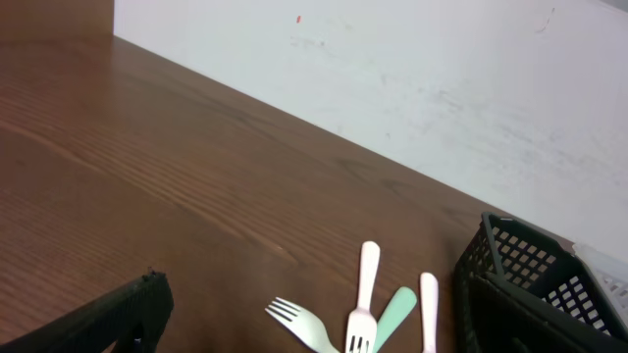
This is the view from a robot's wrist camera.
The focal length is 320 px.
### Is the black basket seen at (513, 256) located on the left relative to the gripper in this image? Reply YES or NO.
NO

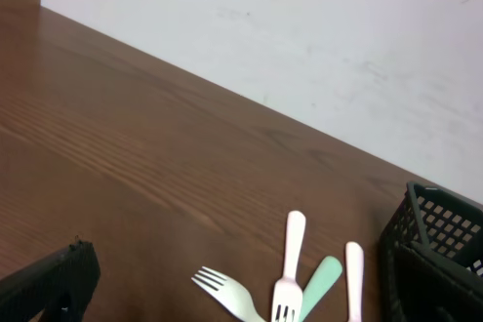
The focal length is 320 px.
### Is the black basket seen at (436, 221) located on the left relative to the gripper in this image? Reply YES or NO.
NO

